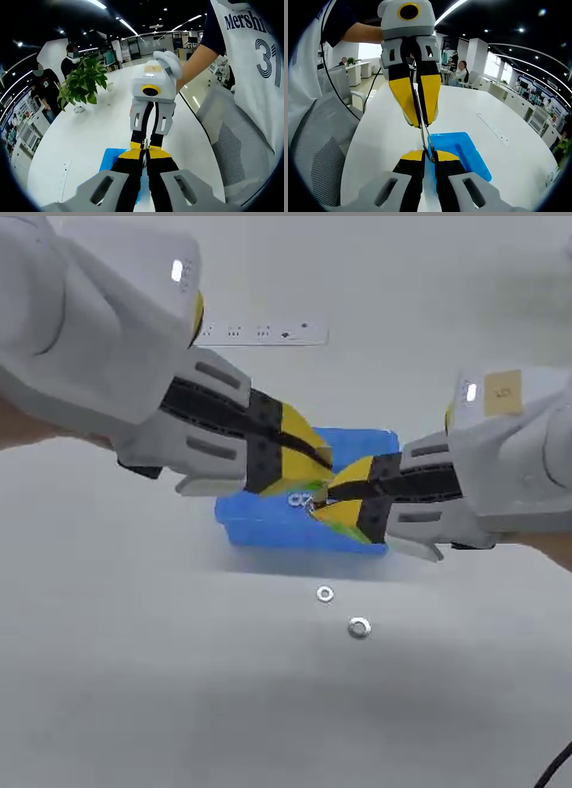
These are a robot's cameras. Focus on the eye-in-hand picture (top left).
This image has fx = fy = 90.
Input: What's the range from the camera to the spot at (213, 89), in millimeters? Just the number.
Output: 289
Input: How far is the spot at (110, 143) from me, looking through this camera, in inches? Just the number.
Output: 13.6
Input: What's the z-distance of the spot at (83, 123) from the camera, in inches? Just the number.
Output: 19.4
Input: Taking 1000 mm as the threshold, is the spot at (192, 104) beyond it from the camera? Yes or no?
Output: Yes
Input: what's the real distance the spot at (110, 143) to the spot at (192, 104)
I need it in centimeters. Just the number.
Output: 167.2
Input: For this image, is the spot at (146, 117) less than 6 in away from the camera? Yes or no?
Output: No
